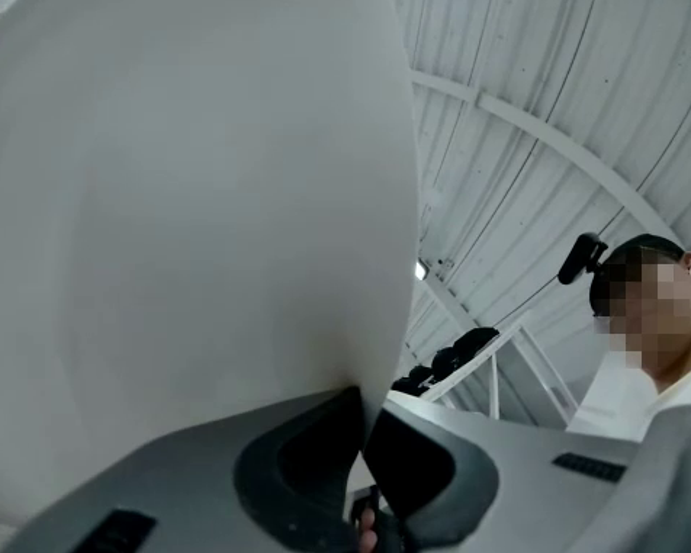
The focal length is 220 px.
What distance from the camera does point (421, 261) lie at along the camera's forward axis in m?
2.52

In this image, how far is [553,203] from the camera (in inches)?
45.79

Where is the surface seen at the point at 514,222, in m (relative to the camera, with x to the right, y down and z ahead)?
(1.380, -0.453, 1.492)

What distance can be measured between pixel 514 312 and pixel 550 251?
704 mm

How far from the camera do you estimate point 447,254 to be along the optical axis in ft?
7.17

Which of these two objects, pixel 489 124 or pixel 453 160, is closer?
pixel 489 124

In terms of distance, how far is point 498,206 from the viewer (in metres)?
1.54

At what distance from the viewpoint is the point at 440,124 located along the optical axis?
1.54m

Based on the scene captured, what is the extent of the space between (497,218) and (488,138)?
0.66m

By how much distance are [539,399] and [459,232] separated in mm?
1638

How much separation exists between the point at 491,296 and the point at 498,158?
51.25 inches

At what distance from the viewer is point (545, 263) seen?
139.6cm

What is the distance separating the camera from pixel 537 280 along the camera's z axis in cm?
149.3

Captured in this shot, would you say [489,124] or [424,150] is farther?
[424,150]

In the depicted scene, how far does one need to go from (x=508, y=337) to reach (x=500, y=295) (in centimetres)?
146.6

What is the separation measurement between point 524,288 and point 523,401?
1274 millimetres

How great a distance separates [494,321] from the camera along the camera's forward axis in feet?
6.54

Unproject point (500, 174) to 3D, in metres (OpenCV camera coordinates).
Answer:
(1.198, -0.808, 1.403)

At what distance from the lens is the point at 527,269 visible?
1543mm

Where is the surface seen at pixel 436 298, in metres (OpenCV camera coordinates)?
(1.040, 0.248, 2.378)
